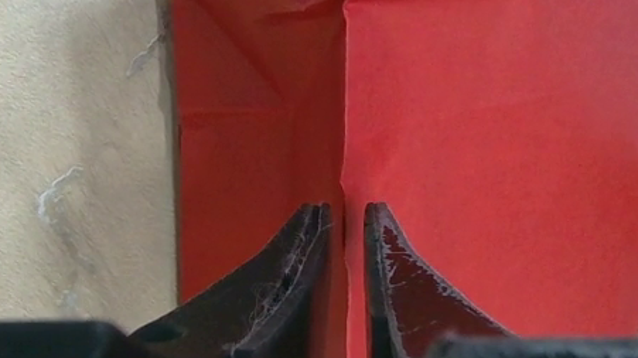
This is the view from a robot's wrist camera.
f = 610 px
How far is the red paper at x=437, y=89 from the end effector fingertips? roughly 4.6 cm
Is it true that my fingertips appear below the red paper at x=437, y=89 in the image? yes
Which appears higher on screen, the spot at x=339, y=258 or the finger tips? the finger tips
